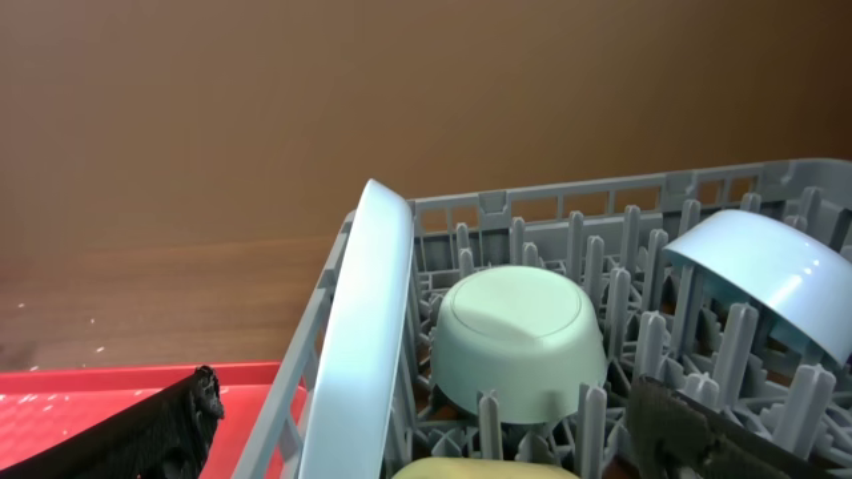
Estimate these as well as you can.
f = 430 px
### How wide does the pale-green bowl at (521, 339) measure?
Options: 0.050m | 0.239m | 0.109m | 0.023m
0.109m

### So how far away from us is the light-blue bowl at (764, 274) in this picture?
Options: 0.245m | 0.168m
0.245m

